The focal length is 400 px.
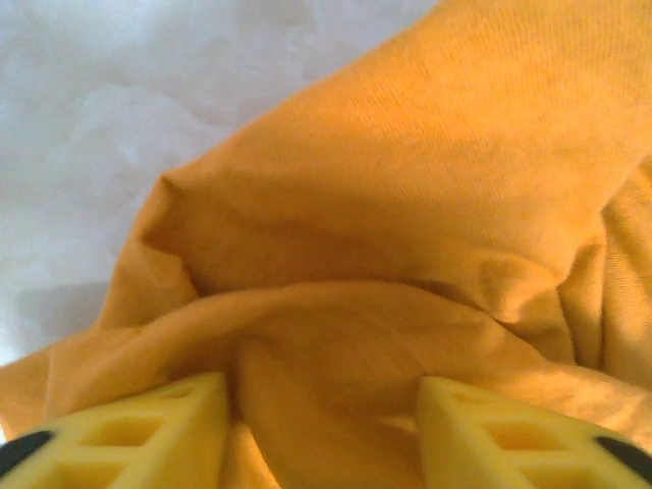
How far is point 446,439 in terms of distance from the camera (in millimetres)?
74

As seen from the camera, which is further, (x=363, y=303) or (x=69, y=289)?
(x=69, y=289)

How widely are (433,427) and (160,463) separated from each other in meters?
0.05

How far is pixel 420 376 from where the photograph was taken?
0.281 feet

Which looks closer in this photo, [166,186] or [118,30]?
[166,186]

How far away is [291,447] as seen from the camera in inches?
3.23

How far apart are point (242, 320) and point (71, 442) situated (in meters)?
0.03

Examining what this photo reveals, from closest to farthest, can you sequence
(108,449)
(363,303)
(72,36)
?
(108,449) → (363,303) → (72,36)

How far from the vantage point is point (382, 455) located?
86mm

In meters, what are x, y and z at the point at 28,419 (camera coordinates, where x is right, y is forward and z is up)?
(-0.068, 0.093, -0.040)

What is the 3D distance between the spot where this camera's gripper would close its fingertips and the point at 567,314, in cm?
6.4

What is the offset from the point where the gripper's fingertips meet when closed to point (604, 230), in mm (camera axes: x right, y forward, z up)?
(69, 3, 38)

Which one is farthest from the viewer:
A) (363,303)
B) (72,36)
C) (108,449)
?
(72,36)

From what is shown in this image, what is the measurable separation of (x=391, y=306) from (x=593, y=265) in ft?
0.17

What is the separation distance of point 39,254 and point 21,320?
20 mm

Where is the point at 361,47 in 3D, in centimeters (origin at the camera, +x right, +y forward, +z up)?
(1.3, 11.9, 6.0)

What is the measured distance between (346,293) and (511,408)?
3.8cm

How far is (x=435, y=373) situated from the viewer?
0.09 meters

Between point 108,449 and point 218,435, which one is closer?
point 108,449

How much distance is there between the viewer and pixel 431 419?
0.272 feet

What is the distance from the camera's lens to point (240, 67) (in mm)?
116

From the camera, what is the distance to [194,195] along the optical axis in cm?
8.7

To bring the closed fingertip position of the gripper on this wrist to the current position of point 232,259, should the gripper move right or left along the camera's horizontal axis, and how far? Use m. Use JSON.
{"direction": "left", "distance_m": 0.021}

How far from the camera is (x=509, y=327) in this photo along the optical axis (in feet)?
0.30

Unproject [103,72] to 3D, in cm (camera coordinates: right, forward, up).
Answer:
(-6.1, 11.3, 5.0)

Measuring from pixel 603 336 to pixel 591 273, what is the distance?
1.7cm

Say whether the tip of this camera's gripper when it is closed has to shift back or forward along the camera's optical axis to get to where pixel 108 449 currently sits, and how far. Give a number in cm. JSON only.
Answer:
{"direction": "back", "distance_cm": 3.3}
